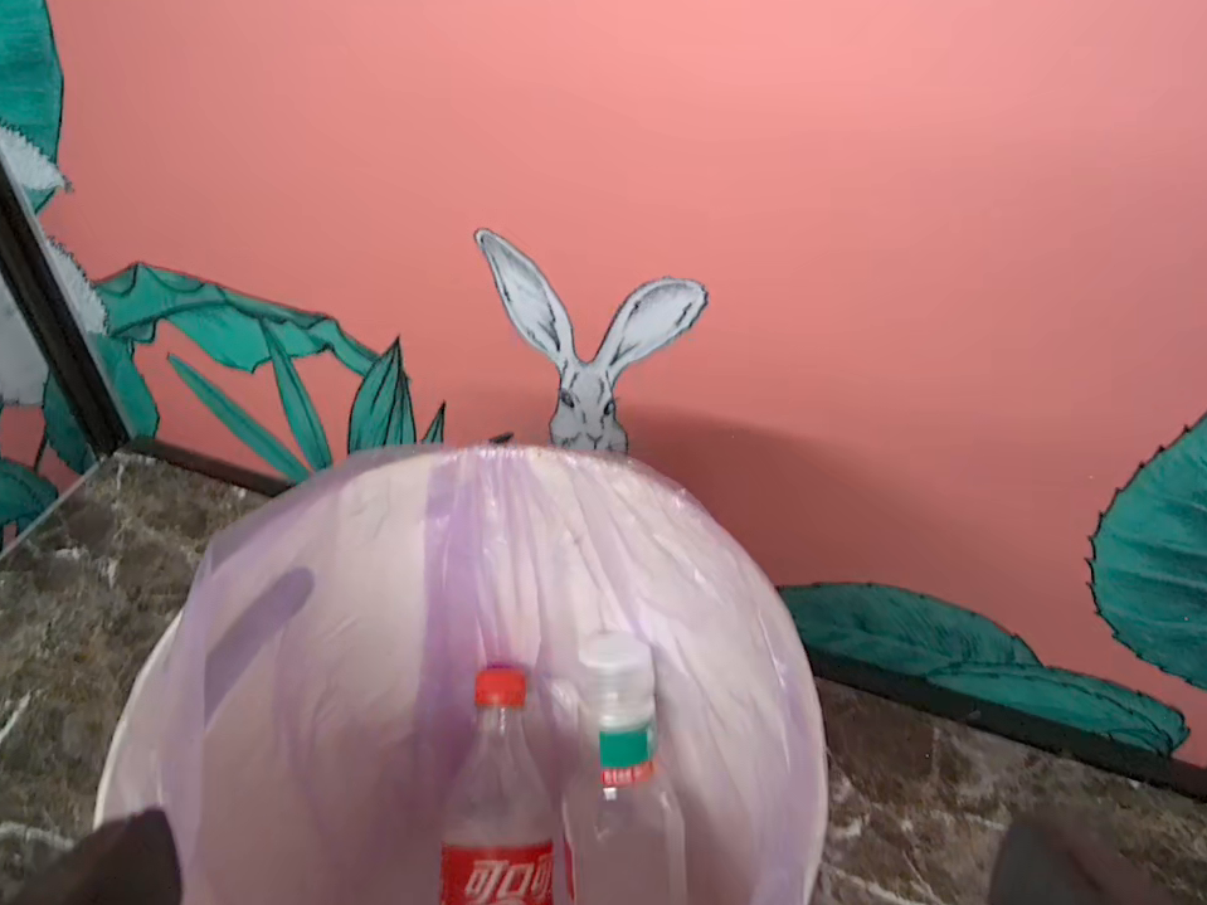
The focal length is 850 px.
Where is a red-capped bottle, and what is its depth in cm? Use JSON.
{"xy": [499, 856], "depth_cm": 43.3}
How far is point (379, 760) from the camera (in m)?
0.477
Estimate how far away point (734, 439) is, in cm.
61.0
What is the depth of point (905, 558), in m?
0.613
